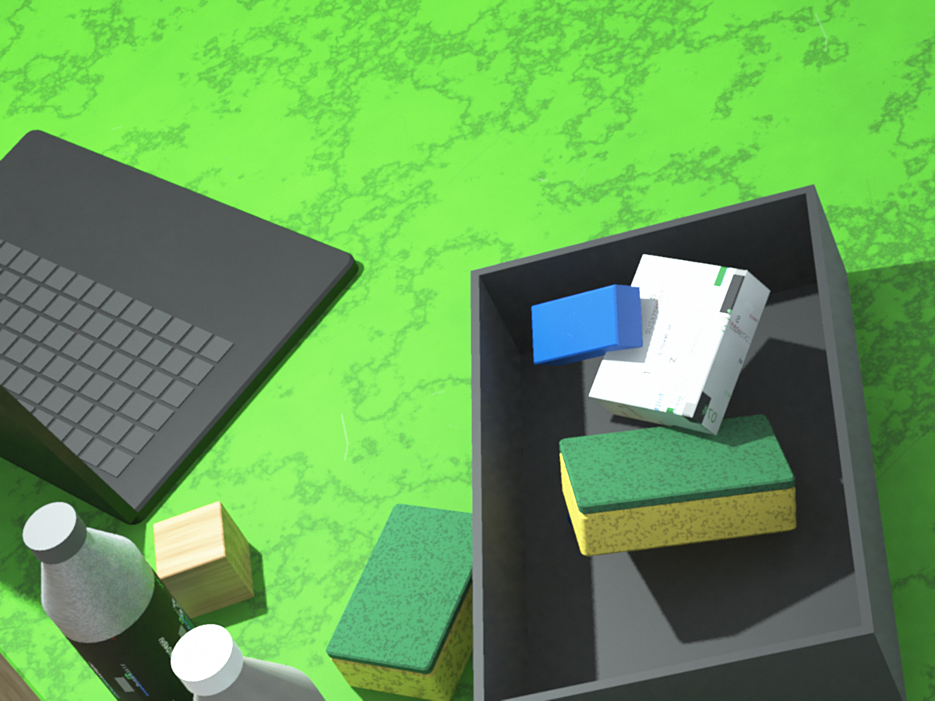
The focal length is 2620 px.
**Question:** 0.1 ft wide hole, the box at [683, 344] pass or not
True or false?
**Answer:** False

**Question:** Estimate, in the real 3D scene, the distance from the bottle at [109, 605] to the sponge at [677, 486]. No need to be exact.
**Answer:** roughly 1 ft

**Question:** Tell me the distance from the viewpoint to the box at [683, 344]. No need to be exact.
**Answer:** Somewhere near 5 ft.

